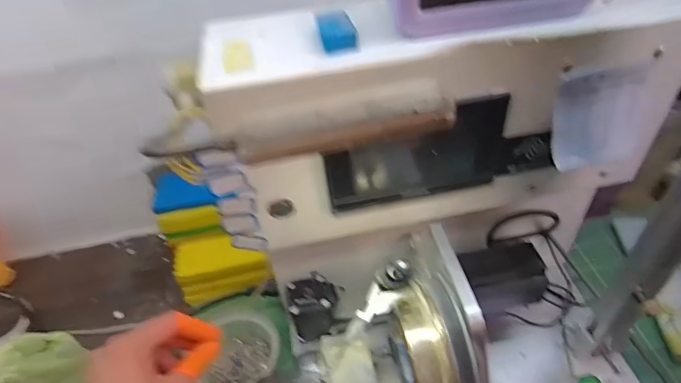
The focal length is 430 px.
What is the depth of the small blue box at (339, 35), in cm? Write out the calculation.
Endpoints: (333, 10), (341, 53)
Actual size ≈ 2.8 cm
Apparent size = √((341 − 333)² + (53 − 10)²) = 44 px
Depth = focal length × actual size / apparent size = 430 × 2.8 / 44 = 27.4 cm
